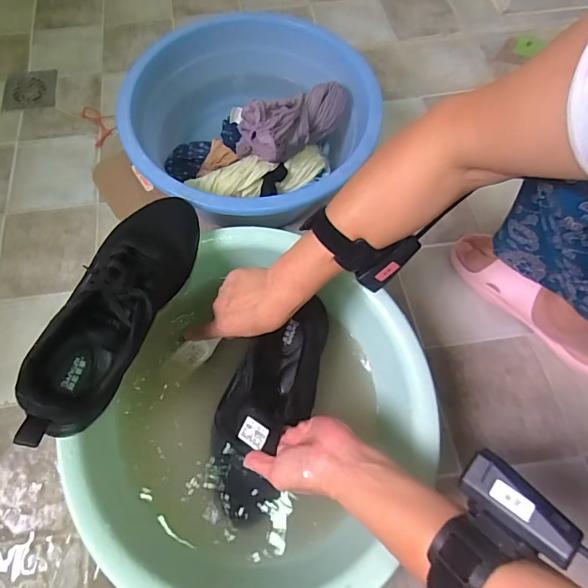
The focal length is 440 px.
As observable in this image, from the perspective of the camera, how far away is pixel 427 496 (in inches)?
15.05

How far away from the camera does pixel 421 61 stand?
0.88 metres

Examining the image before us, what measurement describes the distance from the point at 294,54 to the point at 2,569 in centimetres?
79.5

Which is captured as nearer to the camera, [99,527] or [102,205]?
[99,527]

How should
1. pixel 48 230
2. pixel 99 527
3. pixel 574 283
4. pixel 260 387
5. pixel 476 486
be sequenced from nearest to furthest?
pixel 476 486
pixel 99 527
pixel 574 283
pixel 260 387
pixel 48 230

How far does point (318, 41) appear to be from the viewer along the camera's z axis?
65.4cm

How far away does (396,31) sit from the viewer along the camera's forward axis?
2.974ft

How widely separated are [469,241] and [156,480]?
21.04 inches

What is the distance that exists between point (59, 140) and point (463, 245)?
70.7 centimetres

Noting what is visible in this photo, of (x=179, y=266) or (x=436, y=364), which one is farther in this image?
(x=436, y=364)

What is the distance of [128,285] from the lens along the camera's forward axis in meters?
0.42

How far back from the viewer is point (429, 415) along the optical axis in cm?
50.8

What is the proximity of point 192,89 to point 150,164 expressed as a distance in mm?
263

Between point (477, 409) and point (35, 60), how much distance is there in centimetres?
97.9

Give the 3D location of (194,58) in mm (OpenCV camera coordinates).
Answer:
(-165, -389, 652)

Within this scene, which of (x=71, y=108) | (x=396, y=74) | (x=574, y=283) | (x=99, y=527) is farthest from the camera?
(x=396, y=74)

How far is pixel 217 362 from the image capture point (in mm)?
564

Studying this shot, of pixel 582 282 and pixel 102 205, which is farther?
pixel 102 205

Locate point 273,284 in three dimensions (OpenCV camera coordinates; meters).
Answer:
(-0.024, -0.013, 0.448)

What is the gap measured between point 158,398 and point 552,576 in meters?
0.40

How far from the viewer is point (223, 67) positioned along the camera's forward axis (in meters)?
0.68

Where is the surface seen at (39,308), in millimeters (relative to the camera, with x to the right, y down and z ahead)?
(-378, 18, 617)

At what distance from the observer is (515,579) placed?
12.87 inches
